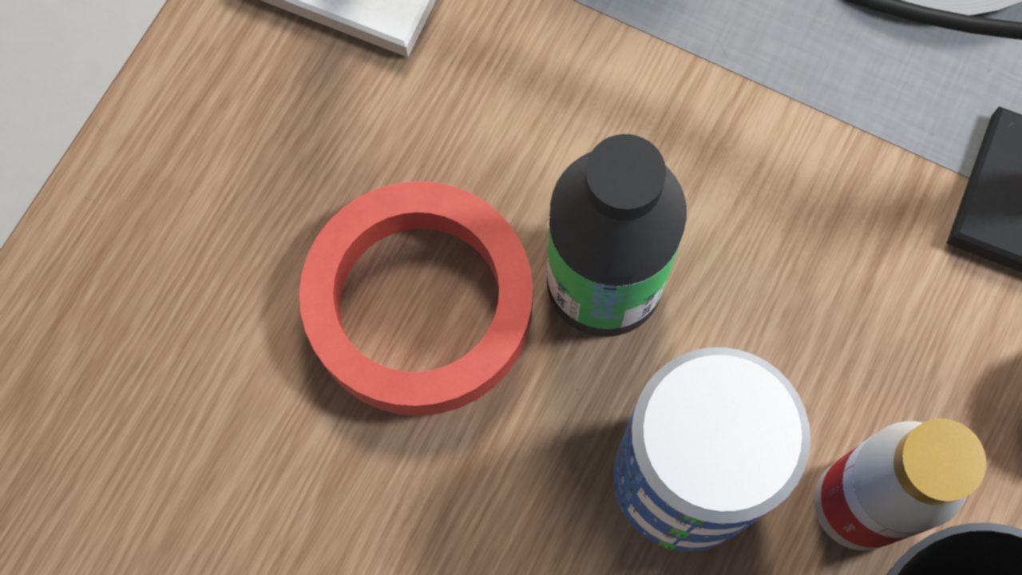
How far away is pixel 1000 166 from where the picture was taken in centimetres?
63.2

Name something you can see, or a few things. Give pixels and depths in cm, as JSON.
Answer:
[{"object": "can", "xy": [710, 449], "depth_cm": 48.9}]

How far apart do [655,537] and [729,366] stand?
0.112 metres

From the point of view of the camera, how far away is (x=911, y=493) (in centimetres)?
49.0

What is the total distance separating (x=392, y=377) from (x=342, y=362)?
24mm

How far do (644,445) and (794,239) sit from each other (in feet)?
0.626

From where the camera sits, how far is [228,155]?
65.5 centimetres

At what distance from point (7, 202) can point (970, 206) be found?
1.034 m

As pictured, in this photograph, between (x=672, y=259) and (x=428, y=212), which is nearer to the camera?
(x=672, y=259)

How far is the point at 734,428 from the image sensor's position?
0.491 metres

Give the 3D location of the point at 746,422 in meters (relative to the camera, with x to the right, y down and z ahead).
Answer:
(0.087, 0.050, 0.492)

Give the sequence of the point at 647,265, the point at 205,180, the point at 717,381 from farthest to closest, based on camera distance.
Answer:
1. the point at 205,180
2. the point at 647,265
3. the point at 717,381

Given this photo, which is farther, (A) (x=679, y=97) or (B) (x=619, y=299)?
(A) (x=679, y=97)

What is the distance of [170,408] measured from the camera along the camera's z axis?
620 millimetres

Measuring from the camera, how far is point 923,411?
615 millimetres

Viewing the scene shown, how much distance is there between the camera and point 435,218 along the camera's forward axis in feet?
2.053

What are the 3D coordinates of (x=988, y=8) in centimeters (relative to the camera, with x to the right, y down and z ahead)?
(23.4, -13.7, 65.5)

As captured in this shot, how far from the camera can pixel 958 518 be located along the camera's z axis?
60.1 cm
